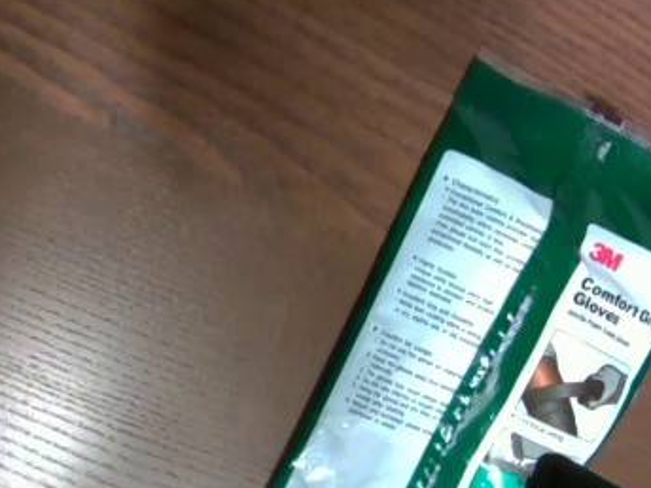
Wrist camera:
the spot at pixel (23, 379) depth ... 23.3 centimetres.
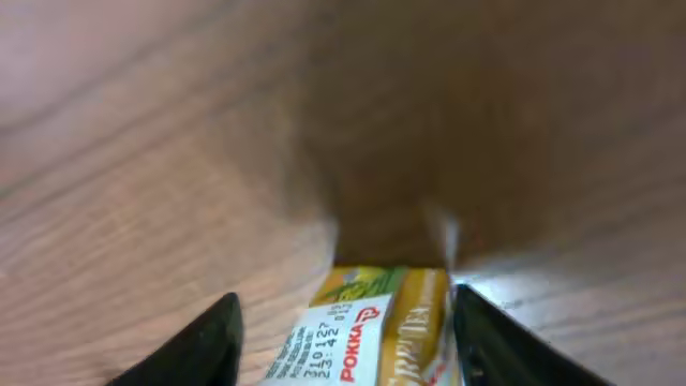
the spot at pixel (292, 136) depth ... 11.0 centimetres.
